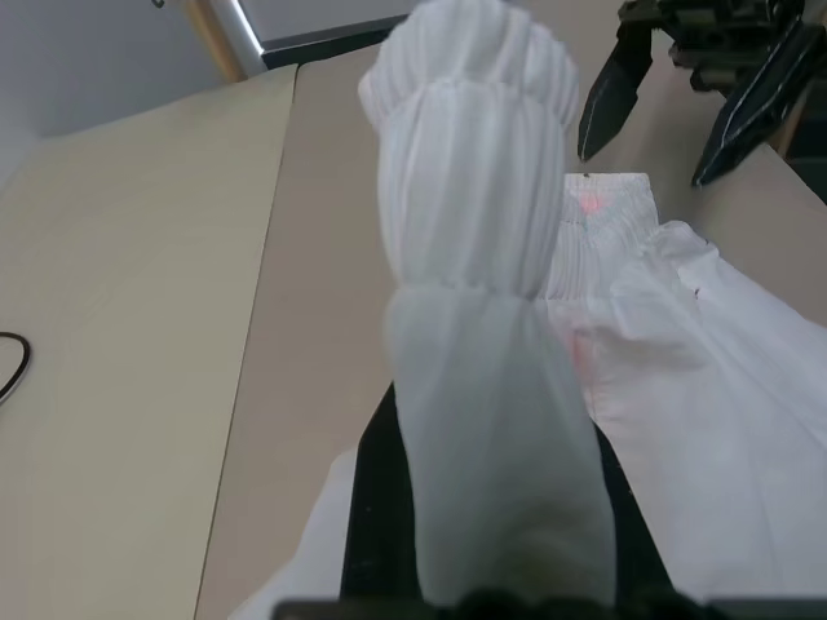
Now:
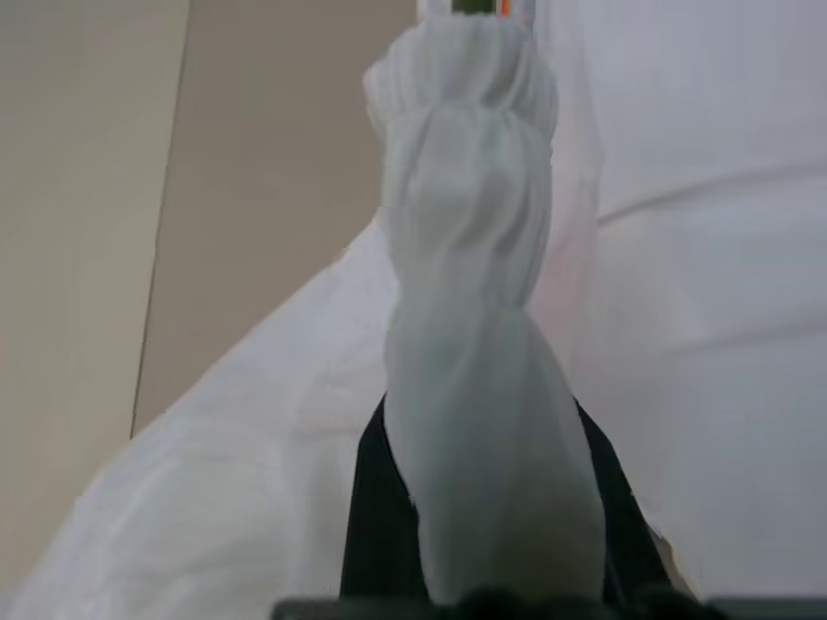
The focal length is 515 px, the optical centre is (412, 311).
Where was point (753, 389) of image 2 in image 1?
out of view
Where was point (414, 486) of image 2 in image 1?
moved
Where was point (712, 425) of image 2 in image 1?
out of view
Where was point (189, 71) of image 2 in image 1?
[259, 250]
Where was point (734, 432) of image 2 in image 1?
out of view
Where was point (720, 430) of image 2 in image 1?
out of view
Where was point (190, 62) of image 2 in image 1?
[261, 242]
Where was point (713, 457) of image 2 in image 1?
out of view
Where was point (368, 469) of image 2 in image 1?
on the gripper
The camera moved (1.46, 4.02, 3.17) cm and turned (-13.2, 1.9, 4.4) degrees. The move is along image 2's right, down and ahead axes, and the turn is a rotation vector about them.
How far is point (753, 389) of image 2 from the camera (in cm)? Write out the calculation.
In image 1: out of view, so can't triangulate
Depth by eye ≈ 17.2 cm
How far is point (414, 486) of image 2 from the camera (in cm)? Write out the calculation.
In image 1: it moved, so can't triangulate
Depth by eye ≈ 6.3 cm
